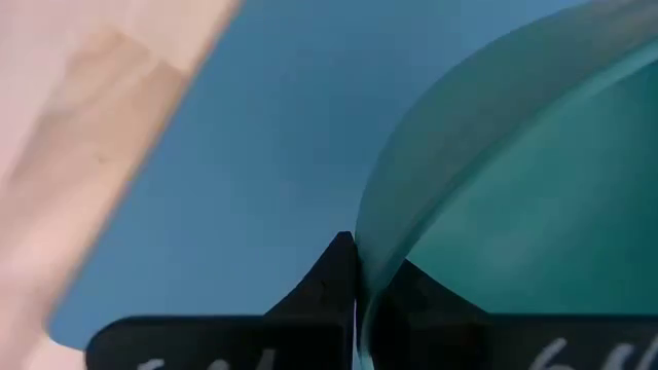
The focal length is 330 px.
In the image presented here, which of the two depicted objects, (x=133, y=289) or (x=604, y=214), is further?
(x=133, y=289)

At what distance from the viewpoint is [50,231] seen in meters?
0.171

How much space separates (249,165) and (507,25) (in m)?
0.170

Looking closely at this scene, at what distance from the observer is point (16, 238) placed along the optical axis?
169 millimetres

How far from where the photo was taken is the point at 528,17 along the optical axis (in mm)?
195

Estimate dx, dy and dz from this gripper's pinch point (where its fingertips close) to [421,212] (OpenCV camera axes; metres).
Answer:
(0.009, -0.013, -0.042)

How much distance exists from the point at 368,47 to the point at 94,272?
0.635 ft

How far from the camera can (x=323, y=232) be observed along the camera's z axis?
208 mm

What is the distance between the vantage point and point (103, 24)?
150 millimetres

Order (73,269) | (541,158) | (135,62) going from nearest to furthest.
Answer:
(541,158) < (135,62) < (73,269)

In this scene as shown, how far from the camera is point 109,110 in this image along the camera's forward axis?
161mm

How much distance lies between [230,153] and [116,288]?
0.101 metres

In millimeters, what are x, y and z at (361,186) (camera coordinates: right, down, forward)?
(21, 0, 204)

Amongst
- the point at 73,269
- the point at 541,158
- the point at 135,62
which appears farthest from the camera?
the point at 73,269

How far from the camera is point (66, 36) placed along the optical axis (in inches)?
5.82

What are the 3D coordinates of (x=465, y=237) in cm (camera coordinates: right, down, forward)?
(5.4, 2.0, 13.0)

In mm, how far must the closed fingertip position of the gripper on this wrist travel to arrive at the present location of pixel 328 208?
95

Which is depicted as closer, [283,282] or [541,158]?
[541,158]

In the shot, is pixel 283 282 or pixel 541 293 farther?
pixel 283 282

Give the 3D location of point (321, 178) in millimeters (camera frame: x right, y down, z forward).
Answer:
(-3, -5, 196)

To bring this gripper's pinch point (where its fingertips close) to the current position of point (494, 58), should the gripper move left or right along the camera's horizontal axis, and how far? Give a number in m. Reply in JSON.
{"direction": "right", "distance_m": 0.031}

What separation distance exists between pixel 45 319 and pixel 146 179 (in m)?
0.100

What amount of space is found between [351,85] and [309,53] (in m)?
0.028

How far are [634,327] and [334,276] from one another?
4.9cm

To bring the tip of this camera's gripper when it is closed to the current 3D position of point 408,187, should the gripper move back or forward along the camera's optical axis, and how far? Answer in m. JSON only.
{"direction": "back", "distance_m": 0.033}

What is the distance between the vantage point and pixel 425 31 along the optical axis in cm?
18.3

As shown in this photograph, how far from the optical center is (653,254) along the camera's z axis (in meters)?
0.131
